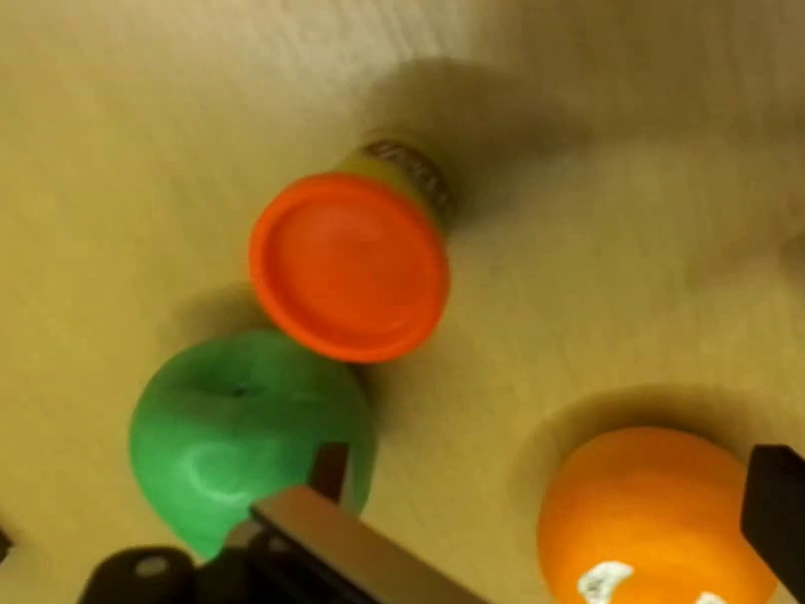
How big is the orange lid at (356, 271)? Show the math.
Physical size ~ 5.1 cm
Edges: (261, 214), (437, 320)
Size in pixels = sqrt((437 - 261)**2 + (320 - 214)**2) = 205 px
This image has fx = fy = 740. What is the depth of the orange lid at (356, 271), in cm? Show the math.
Distance = focal length * physical size / size in pixels = 740 * 5.1 / 205 = 18.4 cm
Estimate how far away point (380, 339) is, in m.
0.20
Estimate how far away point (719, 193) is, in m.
0.20
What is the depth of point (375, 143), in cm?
21.3
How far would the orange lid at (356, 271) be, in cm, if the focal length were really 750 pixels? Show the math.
Distance = focal length * physical size / size in pixels = 750 * 5.1 / 205 = 18.7 cm
